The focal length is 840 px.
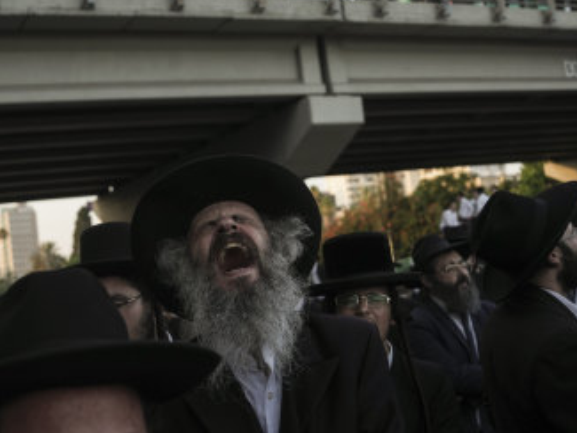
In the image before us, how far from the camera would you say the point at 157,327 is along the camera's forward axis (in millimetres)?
4277

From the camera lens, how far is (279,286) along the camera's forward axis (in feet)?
10.5

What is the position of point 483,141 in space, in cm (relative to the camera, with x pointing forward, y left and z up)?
(3262, -732, 286)

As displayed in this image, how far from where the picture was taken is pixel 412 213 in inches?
2070

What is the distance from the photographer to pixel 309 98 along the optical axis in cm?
2040

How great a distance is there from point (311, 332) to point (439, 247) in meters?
3.73

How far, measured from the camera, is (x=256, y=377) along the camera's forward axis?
2.96 m

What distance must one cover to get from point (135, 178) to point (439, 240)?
2208 cm

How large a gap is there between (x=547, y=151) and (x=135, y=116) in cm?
2369

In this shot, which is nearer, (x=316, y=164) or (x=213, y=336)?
(x=213, y=336)

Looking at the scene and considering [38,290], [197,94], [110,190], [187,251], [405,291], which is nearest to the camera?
[38,290]

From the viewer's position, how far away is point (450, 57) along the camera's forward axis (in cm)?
2238

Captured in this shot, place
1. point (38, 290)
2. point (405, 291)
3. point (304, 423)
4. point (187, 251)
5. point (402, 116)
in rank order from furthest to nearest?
point (402, 116), point (405, 291), point (187, 251), point (304, 423), point (38, 290)

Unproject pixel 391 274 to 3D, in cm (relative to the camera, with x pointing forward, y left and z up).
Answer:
(472, -56, -32)

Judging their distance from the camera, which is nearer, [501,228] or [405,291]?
[501,228]

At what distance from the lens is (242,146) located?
22851 mm

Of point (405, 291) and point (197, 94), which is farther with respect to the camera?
point (197, 94)

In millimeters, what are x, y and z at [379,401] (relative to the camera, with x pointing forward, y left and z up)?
(2841, -297, -616)

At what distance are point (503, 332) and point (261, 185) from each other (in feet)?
4.47

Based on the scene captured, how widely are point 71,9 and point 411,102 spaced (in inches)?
426

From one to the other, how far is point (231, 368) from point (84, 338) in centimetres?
102

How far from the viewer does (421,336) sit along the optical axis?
5.99m

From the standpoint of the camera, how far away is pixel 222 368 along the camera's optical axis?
290 centimetres
